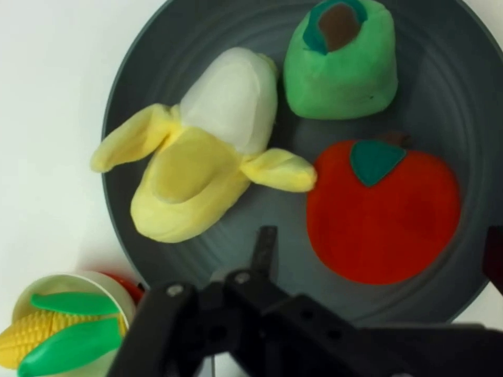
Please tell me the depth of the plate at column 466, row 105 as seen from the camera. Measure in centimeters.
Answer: That's 23.8 cm.
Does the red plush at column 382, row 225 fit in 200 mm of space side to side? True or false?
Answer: true
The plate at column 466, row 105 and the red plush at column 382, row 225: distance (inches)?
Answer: approx 4.2 in
